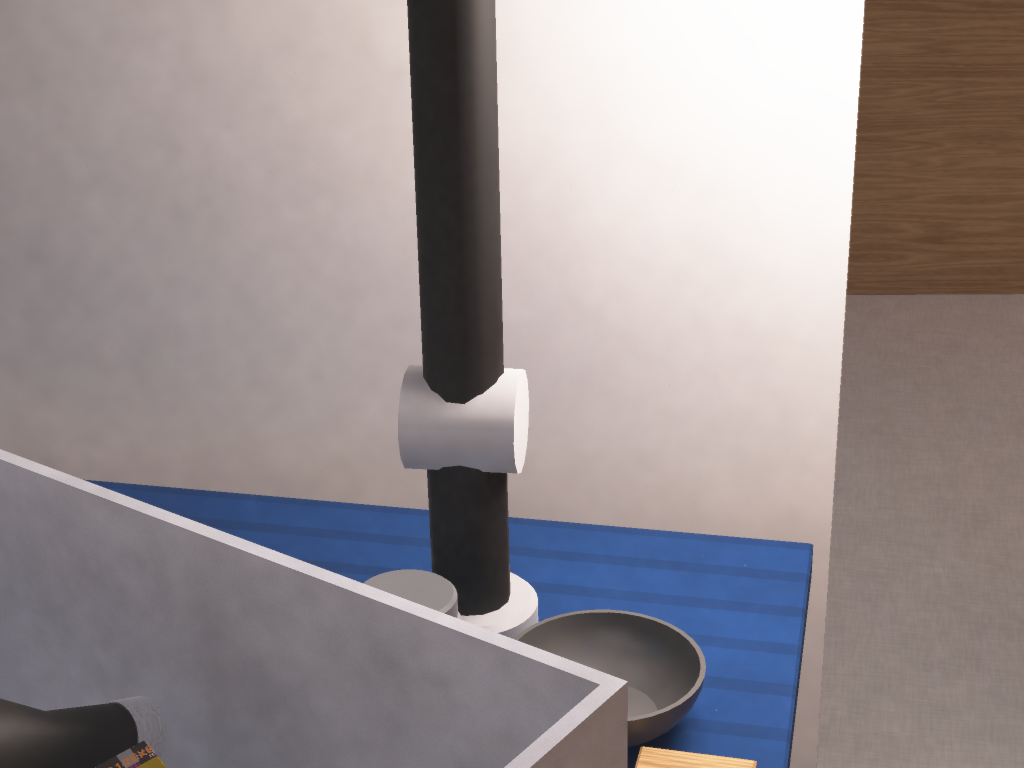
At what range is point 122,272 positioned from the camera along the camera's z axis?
1256mm

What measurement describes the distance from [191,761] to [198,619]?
0.08 m

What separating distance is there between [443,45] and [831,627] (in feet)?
4.85

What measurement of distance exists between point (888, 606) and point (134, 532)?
5.422ft

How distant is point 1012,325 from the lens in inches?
124.10

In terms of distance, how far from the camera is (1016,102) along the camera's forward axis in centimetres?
316.1

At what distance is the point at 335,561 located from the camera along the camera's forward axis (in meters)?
1.09

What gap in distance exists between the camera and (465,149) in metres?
0.85

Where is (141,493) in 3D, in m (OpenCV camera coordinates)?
(-0.281, 0.083, 1.198)

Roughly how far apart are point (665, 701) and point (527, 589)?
0.388ft

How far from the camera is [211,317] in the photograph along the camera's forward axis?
4.113ft

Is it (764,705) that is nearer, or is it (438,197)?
(438,197)

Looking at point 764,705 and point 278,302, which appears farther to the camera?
point 278,302

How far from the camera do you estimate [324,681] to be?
2.145 ft

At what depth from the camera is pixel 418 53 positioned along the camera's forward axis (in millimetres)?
838

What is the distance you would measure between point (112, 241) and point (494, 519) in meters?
0.47

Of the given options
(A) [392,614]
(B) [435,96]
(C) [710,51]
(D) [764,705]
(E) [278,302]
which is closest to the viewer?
(A) [392,614]

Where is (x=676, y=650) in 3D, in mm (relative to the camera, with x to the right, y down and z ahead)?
(97, 157, 931)

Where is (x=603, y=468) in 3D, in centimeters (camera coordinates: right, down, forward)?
(7.1, 6.6, 122.6)

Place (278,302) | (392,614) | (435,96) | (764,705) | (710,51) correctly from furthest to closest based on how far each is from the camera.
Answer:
(278,302)
(710,51)
(764,705)
(435,96)
(392,614)

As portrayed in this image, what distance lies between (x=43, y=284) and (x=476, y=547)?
0.52 m

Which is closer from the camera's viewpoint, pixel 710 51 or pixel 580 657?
pixel 580 657

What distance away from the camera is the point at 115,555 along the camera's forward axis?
2.342ft
